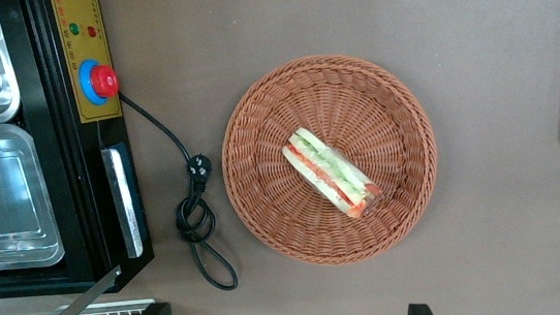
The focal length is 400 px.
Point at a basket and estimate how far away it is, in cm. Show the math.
Location: (344, 98)
Endpoints: (222, 160), (436, 160)
Span in pixels = 436 − 222 = 214 px
True span ≈ 29.2 cm
Distance from the camera = focal length × true span / span in pixels = 400 × 29.2 / 214 = 54.6 cm
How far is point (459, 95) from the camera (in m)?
0.570
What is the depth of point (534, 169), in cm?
59.2
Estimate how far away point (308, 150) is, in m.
0.539
